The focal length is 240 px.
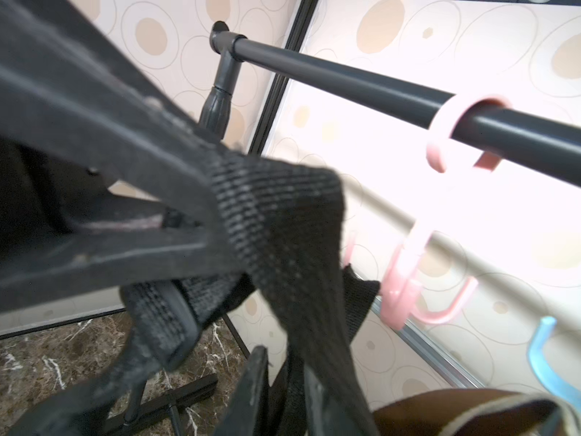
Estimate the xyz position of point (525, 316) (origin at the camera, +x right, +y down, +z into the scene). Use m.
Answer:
(0.356, 0.139, 0.376)

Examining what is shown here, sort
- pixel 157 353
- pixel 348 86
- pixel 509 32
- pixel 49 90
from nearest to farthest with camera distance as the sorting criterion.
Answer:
pixel 49 90
pixel 157 353
pixel 348 86
pixel 509 32

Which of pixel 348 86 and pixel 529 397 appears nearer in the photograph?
pixel 529 397

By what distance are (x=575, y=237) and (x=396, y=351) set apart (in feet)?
1.085

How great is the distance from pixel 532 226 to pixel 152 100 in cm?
50.7

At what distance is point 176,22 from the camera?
48.5 cm

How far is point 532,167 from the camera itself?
10.5 cm

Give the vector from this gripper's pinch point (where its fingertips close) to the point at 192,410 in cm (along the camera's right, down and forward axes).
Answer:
(-23.1, 37.3, 47.6)

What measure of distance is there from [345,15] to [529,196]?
0.521 m

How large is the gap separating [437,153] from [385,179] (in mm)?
419

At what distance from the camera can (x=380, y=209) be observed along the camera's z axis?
1.710 feet

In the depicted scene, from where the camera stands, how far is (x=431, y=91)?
130 mm

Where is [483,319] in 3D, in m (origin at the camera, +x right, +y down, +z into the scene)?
(0.319, 0.157, 0.409)

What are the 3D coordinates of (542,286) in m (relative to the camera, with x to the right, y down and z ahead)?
(0.370, 0.094, 0.364)

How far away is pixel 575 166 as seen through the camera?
9.5cm

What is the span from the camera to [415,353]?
18.86 inches

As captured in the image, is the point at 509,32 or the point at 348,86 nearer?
the point at 348,86

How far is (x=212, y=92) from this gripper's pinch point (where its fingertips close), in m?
0.270

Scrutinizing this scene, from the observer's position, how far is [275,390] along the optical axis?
0.235 ft

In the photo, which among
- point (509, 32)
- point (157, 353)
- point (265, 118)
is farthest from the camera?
point (265, 118)

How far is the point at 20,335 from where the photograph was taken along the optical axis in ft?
1.766

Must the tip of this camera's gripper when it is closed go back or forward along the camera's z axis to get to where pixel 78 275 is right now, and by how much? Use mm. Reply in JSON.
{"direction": "back", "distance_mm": 43}

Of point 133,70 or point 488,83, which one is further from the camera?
point 488,83

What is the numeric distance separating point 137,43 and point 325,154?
1.453 feet

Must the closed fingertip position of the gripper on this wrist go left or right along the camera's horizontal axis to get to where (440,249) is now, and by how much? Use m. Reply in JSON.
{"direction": "right", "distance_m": 0.274}

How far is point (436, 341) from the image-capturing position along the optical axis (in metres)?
0.453
